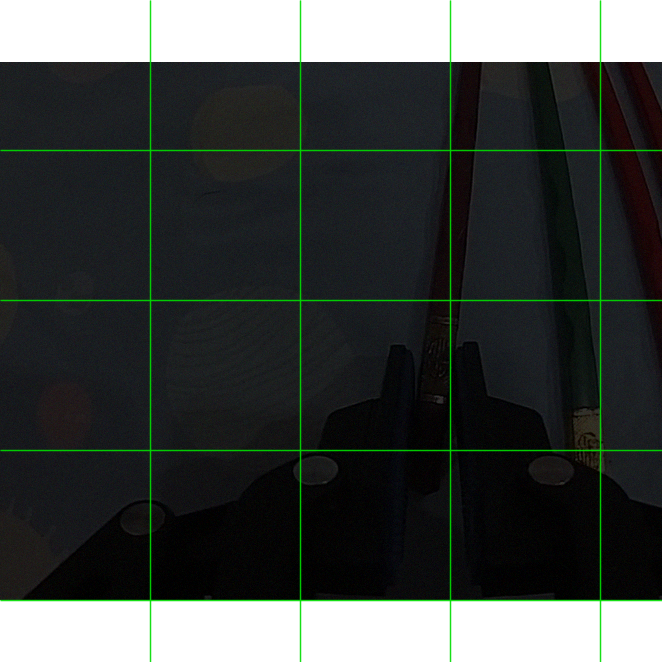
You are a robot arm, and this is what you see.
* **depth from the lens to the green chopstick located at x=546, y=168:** 0.137 meters
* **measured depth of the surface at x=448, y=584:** 0.118 meters
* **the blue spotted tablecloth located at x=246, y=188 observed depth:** 0.153 meters
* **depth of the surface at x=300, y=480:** 0.080 meters
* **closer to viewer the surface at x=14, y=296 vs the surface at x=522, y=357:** the surface at x=522, y=357
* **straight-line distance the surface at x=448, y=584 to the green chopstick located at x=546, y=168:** 0.108 meters
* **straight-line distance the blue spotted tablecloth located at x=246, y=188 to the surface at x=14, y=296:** 0.083 meters
